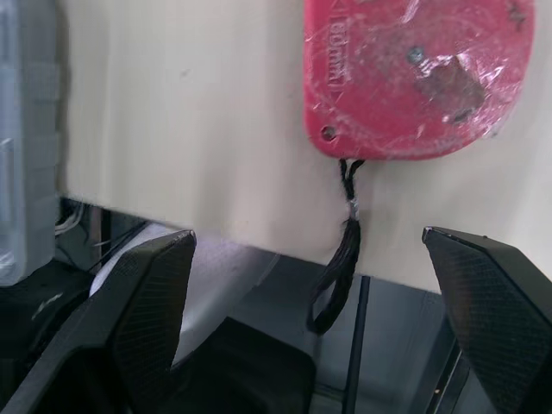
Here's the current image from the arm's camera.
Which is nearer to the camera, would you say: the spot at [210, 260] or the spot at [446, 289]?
The spot at [446, 289] is in front.

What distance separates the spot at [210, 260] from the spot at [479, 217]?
Straight line: 0.178 m.

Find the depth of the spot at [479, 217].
The camera is 0.113 m from the spot at [479, 217].

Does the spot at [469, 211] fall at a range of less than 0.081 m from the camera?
no

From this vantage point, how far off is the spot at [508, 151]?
About 0.107 m from the camera.

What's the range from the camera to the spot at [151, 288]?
0.070 m.

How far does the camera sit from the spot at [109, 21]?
I'd estimate 0.128 m.

